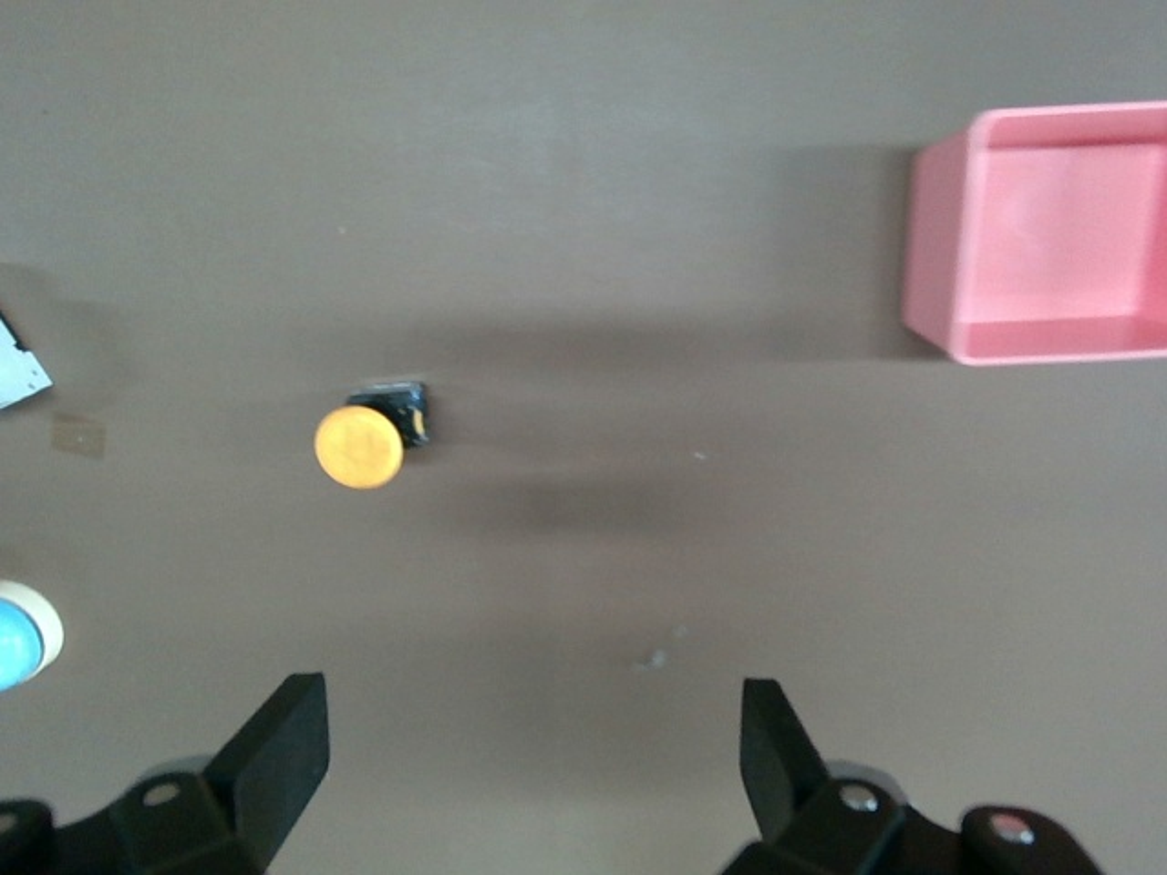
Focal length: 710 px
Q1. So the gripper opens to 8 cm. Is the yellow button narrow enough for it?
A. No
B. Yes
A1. B

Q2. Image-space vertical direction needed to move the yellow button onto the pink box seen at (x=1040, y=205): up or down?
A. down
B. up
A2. B

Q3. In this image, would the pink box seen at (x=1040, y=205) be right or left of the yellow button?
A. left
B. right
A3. B

